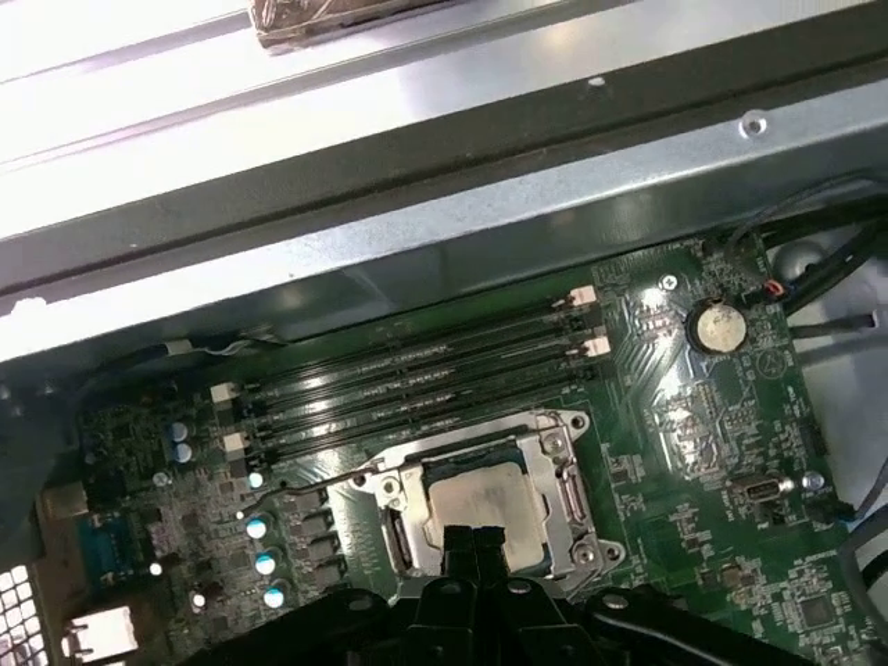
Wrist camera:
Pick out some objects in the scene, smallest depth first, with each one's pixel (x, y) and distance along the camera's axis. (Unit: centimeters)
black cable: [136, 358], 18.1 cm
black cable: [805, 194], 19.0 cm
black cable: [876, 525], 19.4 cm
black cable: [880, 483], 20.5 cm
silver CPU processor: [519, 473], 22.1 cm
green motherboard: [701, 454], 22.7 cm
black cable: [877, 568], 22.8 cm
black cable: [823, 276], 23.6 cm
black cable: [849, 323], 24.2 cm
black cable: [779, 232], 24.3 cm

